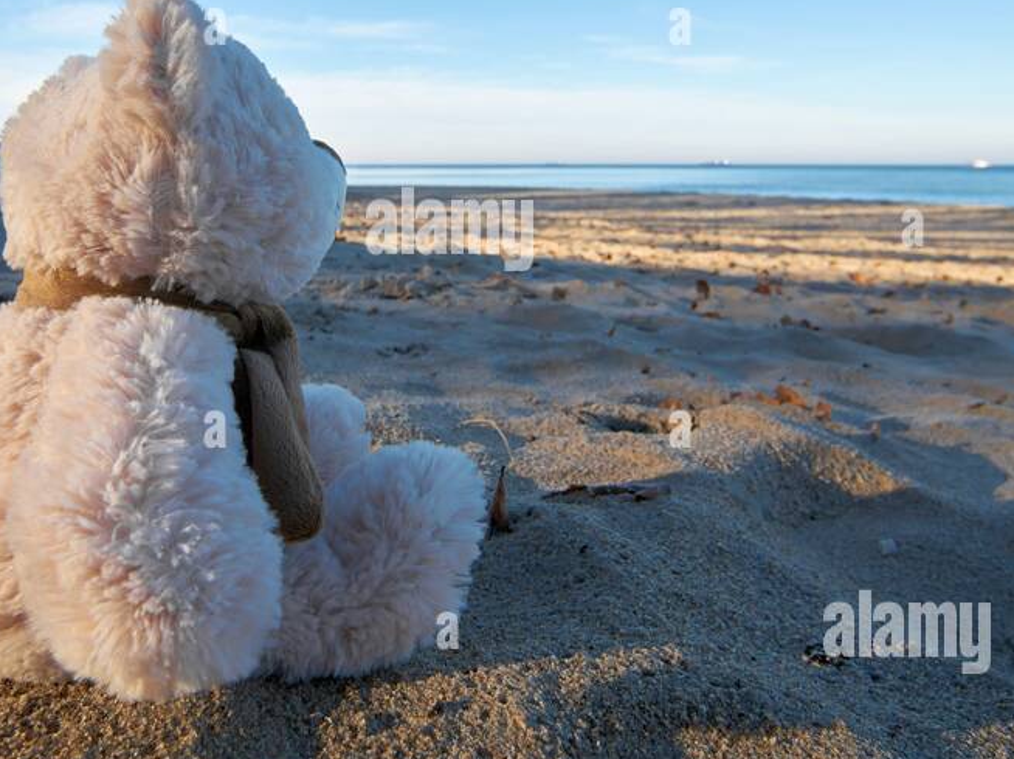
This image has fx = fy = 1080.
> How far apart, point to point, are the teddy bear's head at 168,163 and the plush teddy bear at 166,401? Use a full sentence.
Measured in 3D, the distance from the teddy bear's head at 168,163 to the plush teddy bear at 166,401 is 9.4 cm.
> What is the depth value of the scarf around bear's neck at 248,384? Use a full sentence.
The scarf around bear's neck at 248,384 appears at a camera distance of 42.4 cm.
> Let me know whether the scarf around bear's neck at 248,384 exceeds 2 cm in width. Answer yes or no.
yes
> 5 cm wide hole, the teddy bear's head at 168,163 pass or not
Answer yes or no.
no
